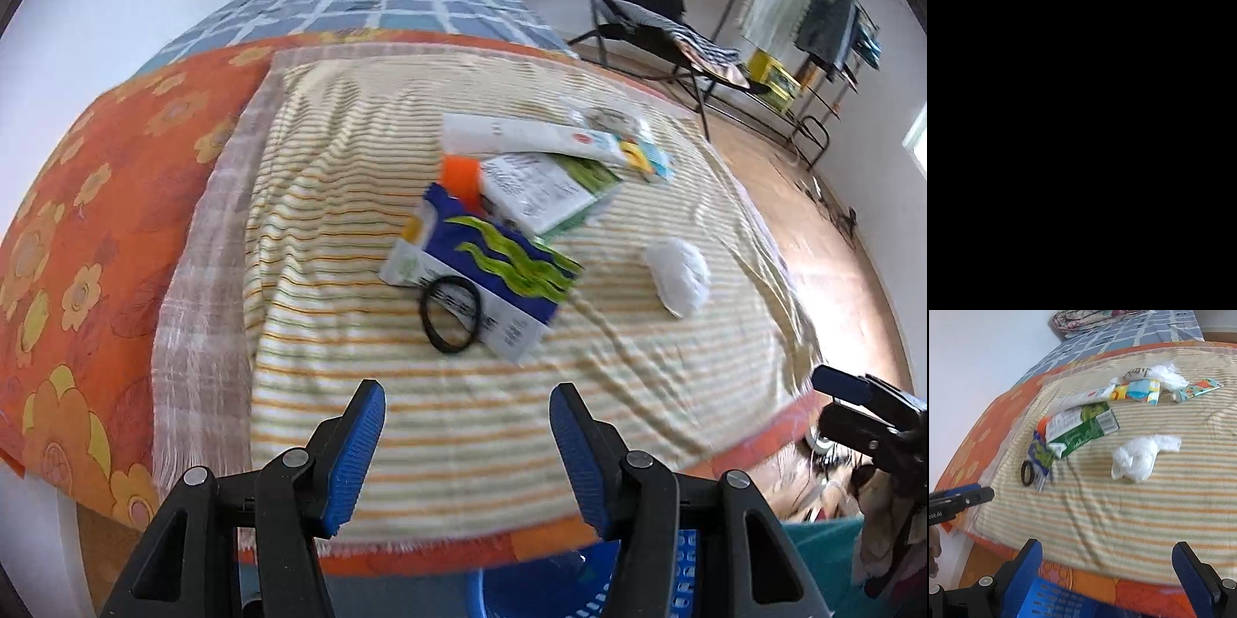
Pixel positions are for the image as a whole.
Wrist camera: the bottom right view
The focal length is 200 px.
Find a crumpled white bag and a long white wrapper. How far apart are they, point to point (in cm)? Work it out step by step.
Crumpled white bag: at (1138, 458), depth ≈ 21.5 cm
Long white wrapper: at (1104, 394), depth ≈ 26.2 cm
Offset across the image ≈ 10.8 cm
Depth offset = 26.2 − 21.5 = 4.7 cm
Distance = √(offset across the image² + depth offset²) = √(10.8² + 4.7²) = 11.8 cm
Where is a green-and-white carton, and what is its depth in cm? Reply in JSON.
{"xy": [1081, 427], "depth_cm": 27.7}
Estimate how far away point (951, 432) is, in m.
0.700
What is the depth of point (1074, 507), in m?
0.252
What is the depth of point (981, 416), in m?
0.819
